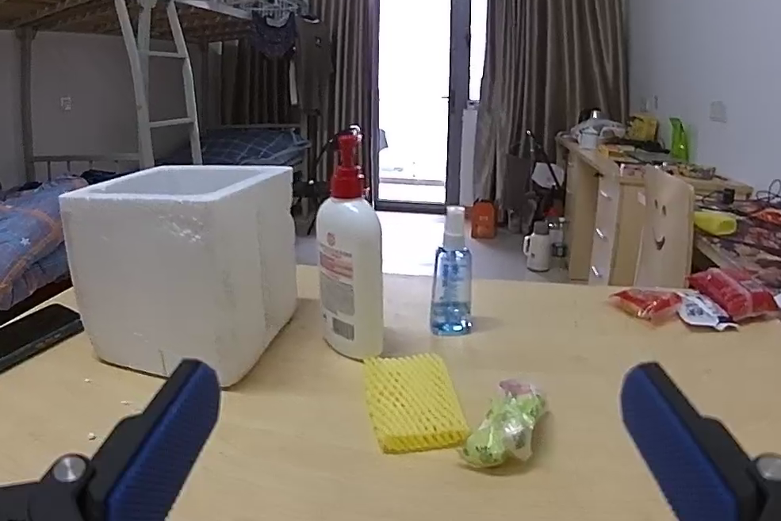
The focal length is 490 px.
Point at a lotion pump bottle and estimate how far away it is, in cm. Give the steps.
Location: (350, 276)
Endpoints: (345, 132), (354, 359)
Apparent size = √((354 - 345)² + (359 - 132)²) = 227 px
True size ≈ 19.9 cm
Distance = focal length · true size / apparent size = 490 · 19.9 / 227 = 43.0 cm
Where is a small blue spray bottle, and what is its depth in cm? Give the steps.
Location: (450, 280)
Endpoints: (451, 205), (451, 335)
Apparent size = 335 - 205 = 130 px
True size ≈ 12.9 cm
Distance = focal length · true size / apparent size = 490 · 12.9 / 130 = 48.6 cm
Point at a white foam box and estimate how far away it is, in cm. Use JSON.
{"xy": [184, 271], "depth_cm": 33.6}
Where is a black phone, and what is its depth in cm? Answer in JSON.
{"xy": [21, 338], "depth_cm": 36.7}
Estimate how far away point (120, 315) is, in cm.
35.4
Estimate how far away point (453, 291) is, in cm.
47.0
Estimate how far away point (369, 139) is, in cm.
382.8
